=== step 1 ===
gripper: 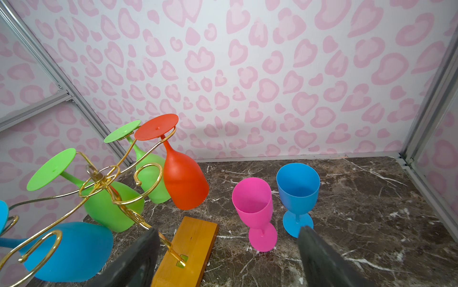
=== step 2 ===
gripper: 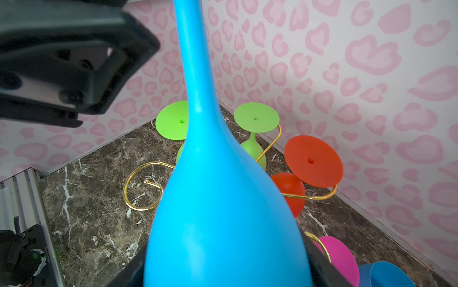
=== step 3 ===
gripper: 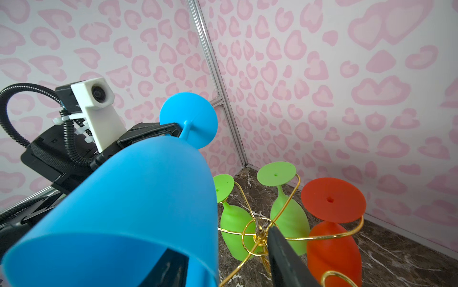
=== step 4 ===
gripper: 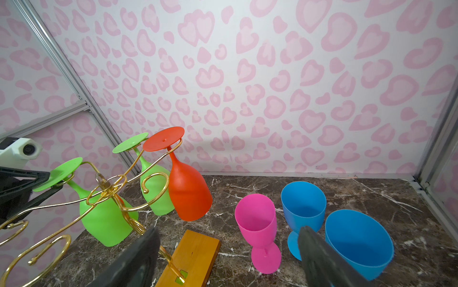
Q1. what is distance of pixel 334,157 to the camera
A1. 542mm

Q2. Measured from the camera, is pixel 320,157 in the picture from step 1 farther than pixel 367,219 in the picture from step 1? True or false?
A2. True

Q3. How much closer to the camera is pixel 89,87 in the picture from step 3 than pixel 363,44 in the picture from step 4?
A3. 188mm

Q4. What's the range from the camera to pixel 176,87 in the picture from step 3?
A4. 712mm

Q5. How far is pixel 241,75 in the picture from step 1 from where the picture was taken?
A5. 499mm

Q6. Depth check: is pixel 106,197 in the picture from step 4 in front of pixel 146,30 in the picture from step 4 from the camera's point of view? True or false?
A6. True

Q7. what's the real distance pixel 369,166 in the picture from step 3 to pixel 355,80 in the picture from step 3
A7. 235mm

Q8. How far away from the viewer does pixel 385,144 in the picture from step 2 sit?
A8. 408mm

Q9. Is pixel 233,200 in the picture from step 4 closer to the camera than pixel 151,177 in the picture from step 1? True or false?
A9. False

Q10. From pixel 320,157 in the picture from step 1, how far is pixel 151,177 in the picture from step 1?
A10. 546mm

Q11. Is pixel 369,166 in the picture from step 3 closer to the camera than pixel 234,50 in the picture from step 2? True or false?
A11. True

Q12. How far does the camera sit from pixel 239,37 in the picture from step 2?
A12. 568mm

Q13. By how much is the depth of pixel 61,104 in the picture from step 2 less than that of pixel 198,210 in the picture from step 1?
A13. 450mm

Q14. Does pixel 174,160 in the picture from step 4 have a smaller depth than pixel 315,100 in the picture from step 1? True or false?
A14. True

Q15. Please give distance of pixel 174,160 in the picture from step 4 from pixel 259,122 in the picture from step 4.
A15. 343mm

